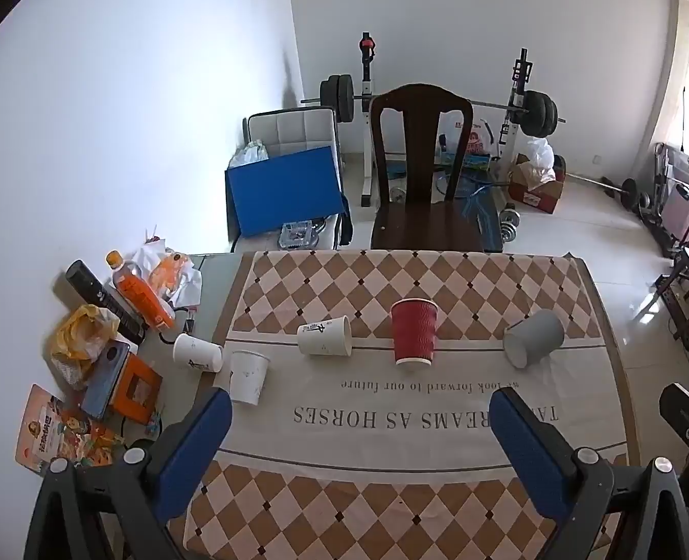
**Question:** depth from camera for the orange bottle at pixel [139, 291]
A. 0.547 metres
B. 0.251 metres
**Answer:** A

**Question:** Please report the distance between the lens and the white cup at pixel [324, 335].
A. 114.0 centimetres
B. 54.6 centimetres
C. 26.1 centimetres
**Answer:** B

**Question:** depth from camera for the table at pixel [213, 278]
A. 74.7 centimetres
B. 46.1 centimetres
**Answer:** A

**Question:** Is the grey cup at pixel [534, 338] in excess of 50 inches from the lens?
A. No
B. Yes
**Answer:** A

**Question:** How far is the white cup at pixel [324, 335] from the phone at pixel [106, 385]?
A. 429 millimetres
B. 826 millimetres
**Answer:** A

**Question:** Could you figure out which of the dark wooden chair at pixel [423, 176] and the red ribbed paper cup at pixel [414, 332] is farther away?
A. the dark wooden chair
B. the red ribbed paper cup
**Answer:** A

